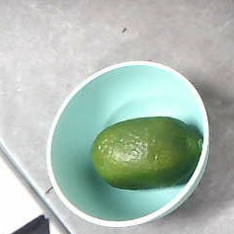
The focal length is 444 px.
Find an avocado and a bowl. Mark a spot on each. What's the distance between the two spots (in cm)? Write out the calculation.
Avocado: pixel (146, 152), depth ≈ 30.3 cm
Bowl: pixel (77, 123), depth ≈ 34.0 cm
Offset in the image plane ≈ 5.8 cm
Depth offset = 34.0 - 30.3 = 3.7 cm
Distance = sqrt(offset in the image plane^2 + depth offset^2) = sqrt(5.8^2 + 3.7^2) = 6.9 cm
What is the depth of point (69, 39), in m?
0.426
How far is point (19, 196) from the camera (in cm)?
38.2
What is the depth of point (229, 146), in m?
0.341
